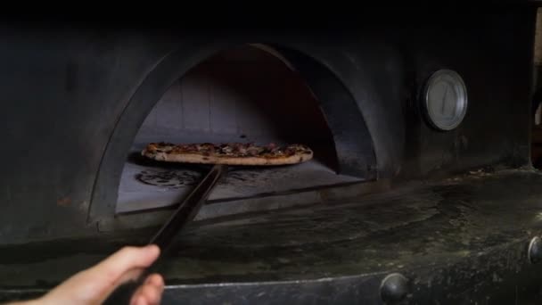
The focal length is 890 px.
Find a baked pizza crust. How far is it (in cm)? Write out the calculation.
Location: (226, 160)
Edges: (141, 152), (310, 158)
Size in the image = sqrt((310 - 141)**2 + (158 - 152)**2) = 169 px
Physical size ~ 30.4 cm
Depth = focal length * physical size / size in the image = 890 * 30.4 / 169 = 160.1 cm
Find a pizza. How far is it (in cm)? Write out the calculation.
Location: (228, 152)
Edges: (141, 152), (312, 154)
Size in the image = sqrt((312 - 141)**2 + (154 - 152)**2) = 171 px
Physical size ~ 31.4 cm
Depth = focal length * physical size / size in the image = 890 * 31.4 / 171 = 163.4 cm
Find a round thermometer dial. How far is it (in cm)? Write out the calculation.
Location: (445, 100)
Edges: (445, 70), (445, 129)
Size in the image = 129 - 70 = 59 px
Physical size ~ 11.2 cm
Depth = focal length * physical size / size in the image = 890 * 11.2 / 59 = 168.9 cm
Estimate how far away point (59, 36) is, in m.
1.277
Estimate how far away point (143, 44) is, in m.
1.328
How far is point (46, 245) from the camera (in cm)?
127.4
